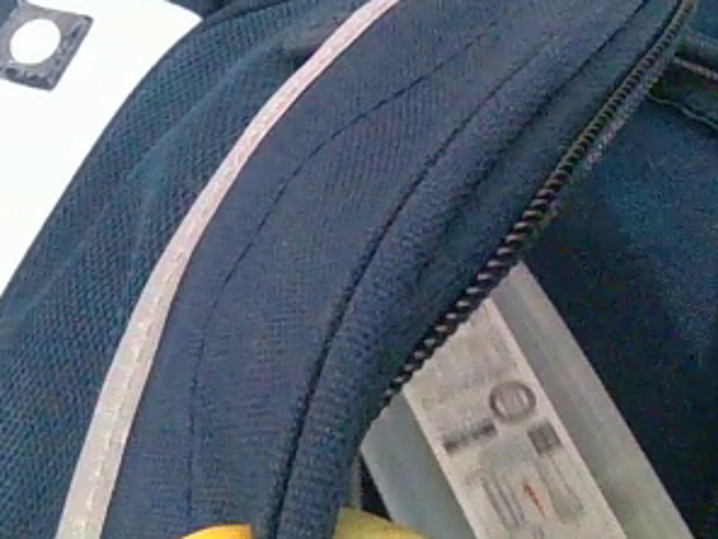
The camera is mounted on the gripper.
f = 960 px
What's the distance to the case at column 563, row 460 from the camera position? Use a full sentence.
In this image, the depth of the case at column 563, row 460 is roughly 15.7 centimeters.
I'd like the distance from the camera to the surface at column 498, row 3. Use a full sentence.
The depth of the surface at column 498, row 3 is 11.8 centimeters.
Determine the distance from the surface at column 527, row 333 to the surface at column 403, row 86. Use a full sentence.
A string stretched from the surface at column 527, row 333 to the surface at column 403, row 86 would measure 6.8 centimeters.
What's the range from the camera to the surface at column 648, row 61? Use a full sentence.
In this image, the depth of the surface at column 648, row 61 is roughly 11.0 centimeters.
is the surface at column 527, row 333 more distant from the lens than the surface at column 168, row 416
Yes
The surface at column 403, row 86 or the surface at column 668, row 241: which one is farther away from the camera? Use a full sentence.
When the surface at column 403, row 86 and the surface at column 668, row 241 are compared by camera distance, the farther is the surface at column 668, row 241.
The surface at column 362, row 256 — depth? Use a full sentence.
In camera coordinates, the surface at column 362, row 256 has a depth of 9.2 centimeters.
